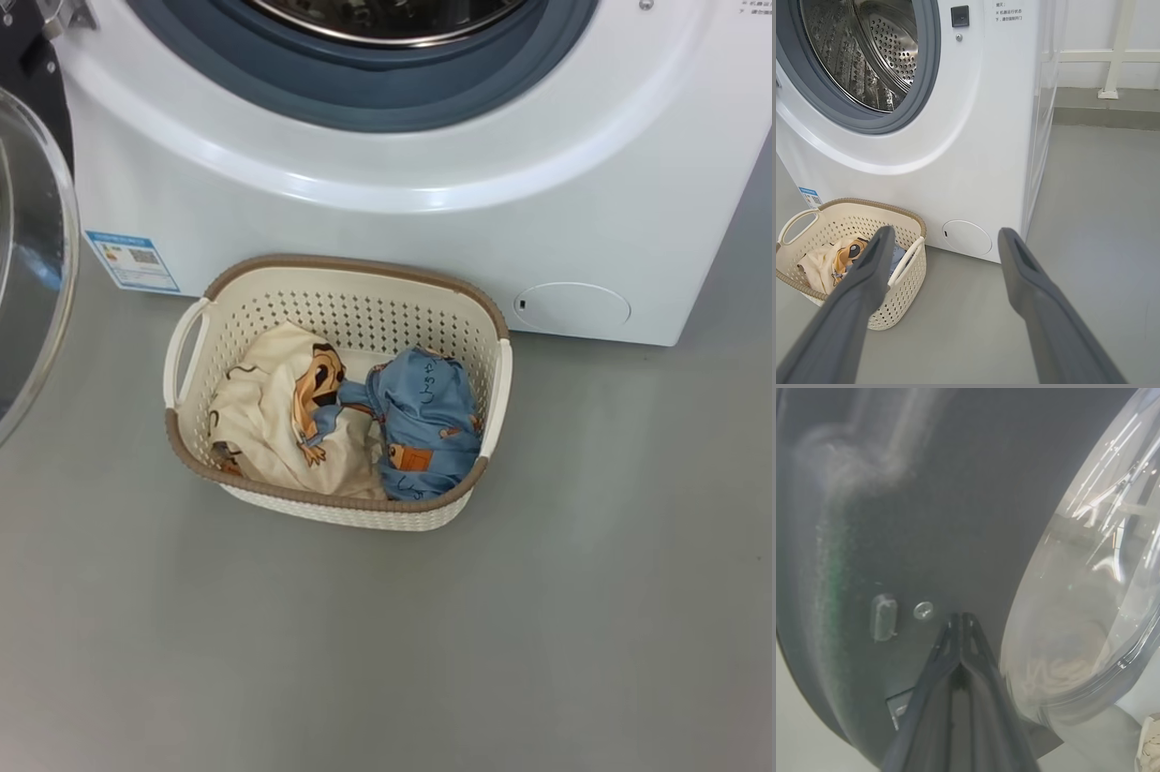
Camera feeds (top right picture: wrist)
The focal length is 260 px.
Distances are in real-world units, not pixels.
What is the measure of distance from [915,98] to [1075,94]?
35.71 inches

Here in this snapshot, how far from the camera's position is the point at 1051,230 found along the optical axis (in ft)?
2.133

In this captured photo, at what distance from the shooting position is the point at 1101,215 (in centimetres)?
68.5

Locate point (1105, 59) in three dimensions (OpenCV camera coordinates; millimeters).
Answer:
(498, -480, 1003)

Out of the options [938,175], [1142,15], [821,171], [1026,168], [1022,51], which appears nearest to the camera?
[1022,51]

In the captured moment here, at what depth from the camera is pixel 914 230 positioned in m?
0.542

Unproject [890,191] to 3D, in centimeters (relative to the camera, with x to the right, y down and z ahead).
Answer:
(-15.8, -0.1, 53.5)

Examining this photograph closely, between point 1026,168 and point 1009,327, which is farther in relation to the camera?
point 1009,327

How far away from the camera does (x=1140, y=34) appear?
96.5 centimetres

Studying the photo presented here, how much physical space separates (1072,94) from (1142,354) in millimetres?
948

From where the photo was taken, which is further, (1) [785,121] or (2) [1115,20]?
(2) [1115,20]

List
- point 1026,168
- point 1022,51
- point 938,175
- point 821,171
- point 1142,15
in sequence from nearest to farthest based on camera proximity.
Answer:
point 1022,51, point 1026,168, point 938,175, point 821,171, point 1142,15

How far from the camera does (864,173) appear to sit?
20.77 inches

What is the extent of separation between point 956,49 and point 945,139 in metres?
0.134

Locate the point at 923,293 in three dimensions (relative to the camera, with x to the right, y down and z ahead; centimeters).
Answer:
(-9.0, 20.8, 53.4)

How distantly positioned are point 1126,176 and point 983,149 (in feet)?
1.946

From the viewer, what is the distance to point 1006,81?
328mm

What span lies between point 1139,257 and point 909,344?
49.0cm

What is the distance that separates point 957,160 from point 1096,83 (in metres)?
0.938

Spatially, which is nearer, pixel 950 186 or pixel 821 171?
pixel 950 186

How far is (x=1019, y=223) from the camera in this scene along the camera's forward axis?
1.524 feet

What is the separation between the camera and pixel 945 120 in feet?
1.329

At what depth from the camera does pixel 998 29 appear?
295 millimetres
